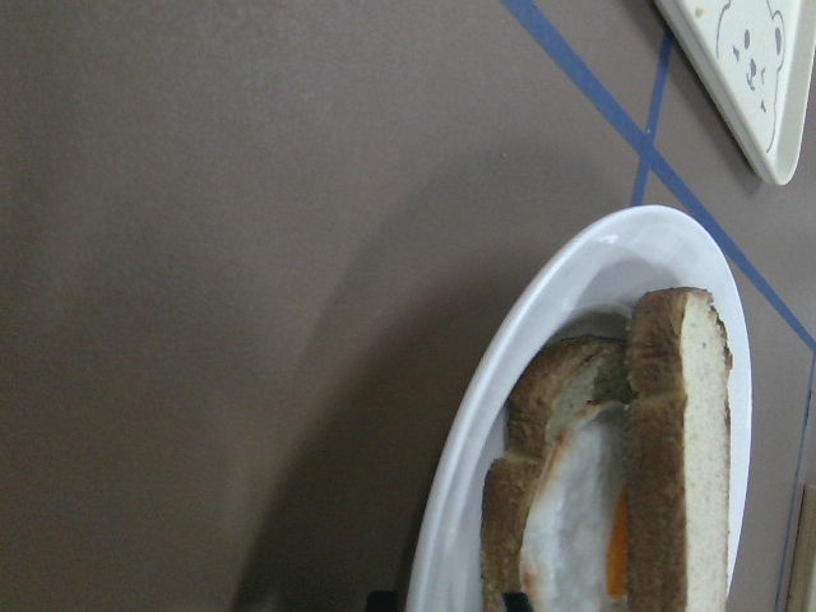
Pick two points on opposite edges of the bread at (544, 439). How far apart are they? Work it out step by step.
Physical span ≈ 7.5 cm
Endpoints: (482, 550), (602, 338)
Apparent span = √((602 - 482)² + (550 - 338)²) = 244 px
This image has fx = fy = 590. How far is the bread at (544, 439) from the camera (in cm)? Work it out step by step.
Depth = focal length × physical span / apparent span = 590 × 7.5 / 244 = 18.1 cm
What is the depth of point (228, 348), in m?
0.123
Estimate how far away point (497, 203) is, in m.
0.183
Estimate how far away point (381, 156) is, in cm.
14.8
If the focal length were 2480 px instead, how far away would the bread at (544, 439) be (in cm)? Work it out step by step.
Depth = focal length × physical span / apparent span = 2480 × 7.5 / 244 = 76.2 cm
